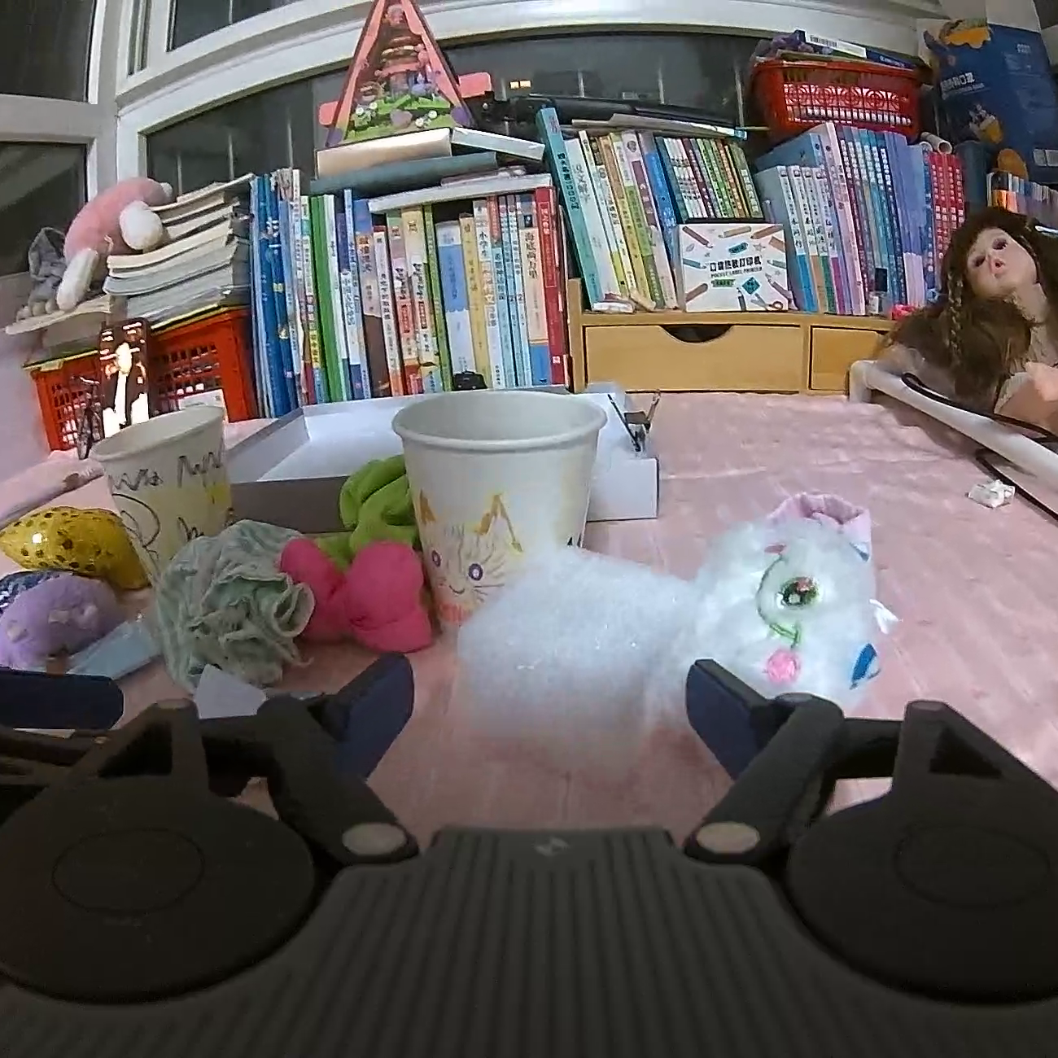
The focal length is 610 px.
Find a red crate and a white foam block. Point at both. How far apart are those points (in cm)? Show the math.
Red crate: at (797, 93), depth ~ 54.6 cm
White foam block: at (561, 655), depth ~ 16.0 cm
Difference across the image ~ 60.9 cm
Depth difference = 54.6 - 16.0 = 38.6 cm
Total distance = sqrt(difference across the image**2 + depth difference**2) = sqrt(60.9**2 + 38.6**2) = 72.1 cm
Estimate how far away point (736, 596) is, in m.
0.183
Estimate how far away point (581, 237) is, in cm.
62.4
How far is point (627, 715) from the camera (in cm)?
15.3
